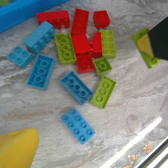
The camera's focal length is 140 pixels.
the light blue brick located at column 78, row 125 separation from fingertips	16.7 cm
